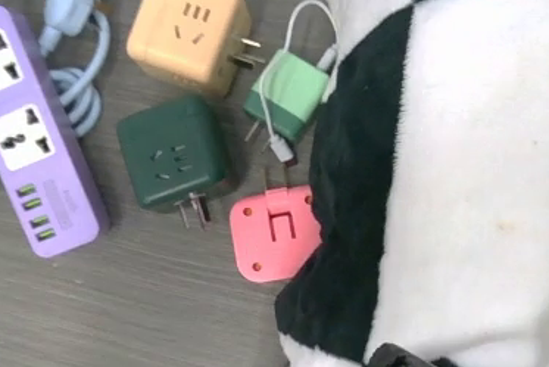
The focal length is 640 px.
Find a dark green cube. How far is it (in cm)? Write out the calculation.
Pixel: (171, 156)
Opposite edges: (127, 169), (225, 136)
Span in the image = √((225 - 127)² + (169 - 136)²) = 103 px
Physical span ≈ 6.2 cm
Distance from the camera = focal length · physical span / span in the image = 640 · 6.2 / 103 = 38.5 cm
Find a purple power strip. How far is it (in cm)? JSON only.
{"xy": [22, 127], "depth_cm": 40.6}
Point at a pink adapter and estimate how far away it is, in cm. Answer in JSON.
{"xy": [277, 230], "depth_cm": 40.8}
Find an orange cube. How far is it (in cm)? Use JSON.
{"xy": [190, 30], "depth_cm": 37.7}
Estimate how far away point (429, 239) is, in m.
0.237
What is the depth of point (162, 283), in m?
0.442
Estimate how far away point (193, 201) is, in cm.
40.7
